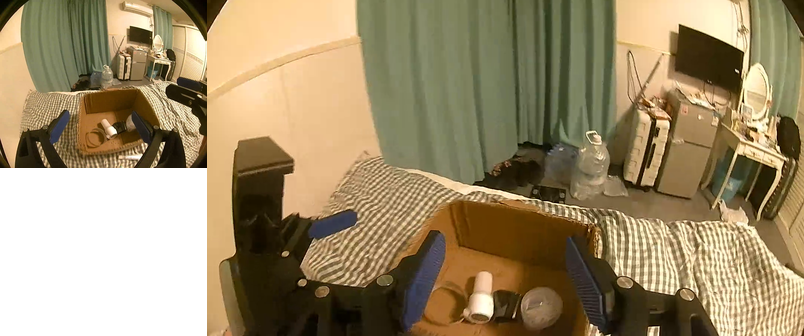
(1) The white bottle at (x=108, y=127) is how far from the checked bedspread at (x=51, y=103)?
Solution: Around 16.1 inches.
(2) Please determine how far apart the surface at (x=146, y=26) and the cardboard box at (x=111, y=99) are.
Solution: They're about 94.2 inches apart.
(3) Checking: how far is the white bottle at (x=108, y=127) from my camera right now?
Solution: It's roughly 12.5 inches from the lens.
